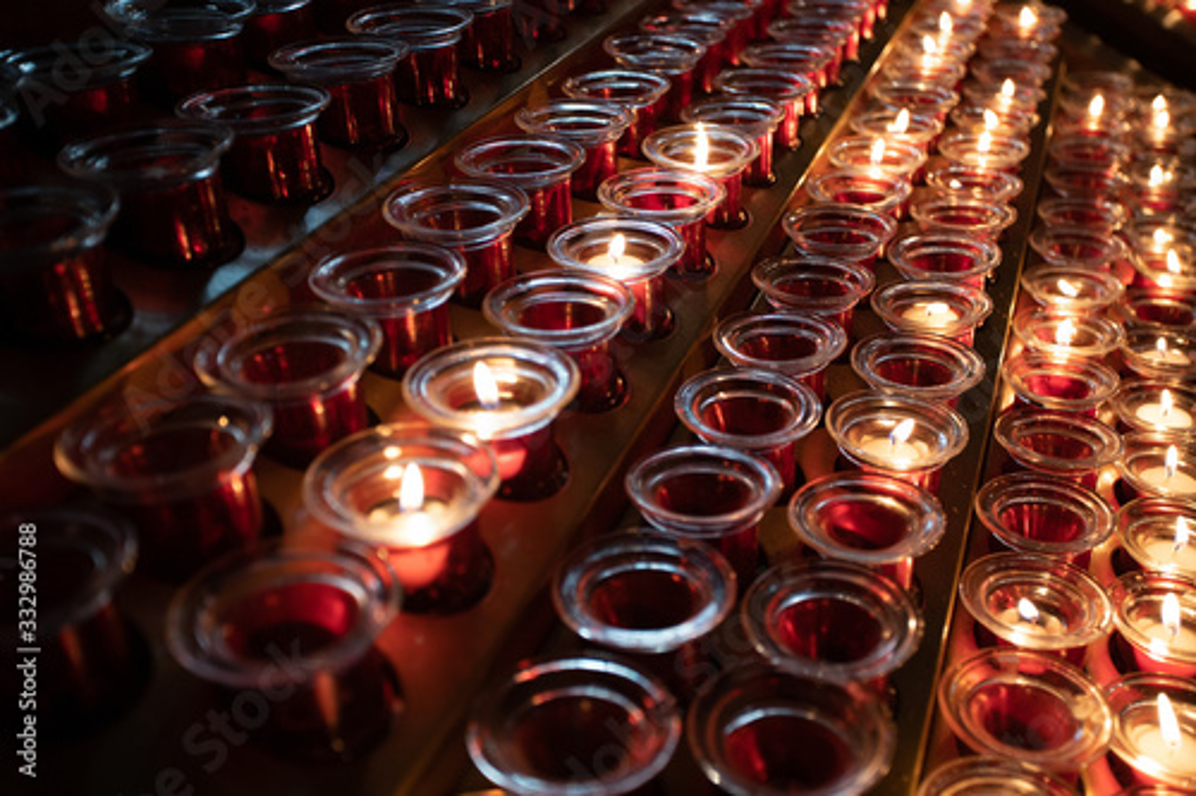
Q1. Depth reading at the clear glass candle holder seen at (304, 637)?
A1. approx. 47.8 centimetres

Q2. So how far away from us is the spot at (419, 668) in this picture?
A2. approx. 50.4 centimetres

Q3. The spot at (120, 441) is how far from the camera?
A3. approx. 50.9 centimetres

Q4. So how far away from us is the spot at (458, 426) in this picture?
A4. approx. 53.2 centimetres

Q5. What's the depth to the spot at (888, 625)?
A5. approx. 53.2 centimetres

Q6. Can you measure the spot at (419, 668) to the clear glass candle holder seen at (304, 637)?
A6. approx. 4.2 centimetres

Q7. What distance is there between the spot at (888, 625) and the spot at (458, 426)?
A7. approx. 15.3 centimetres

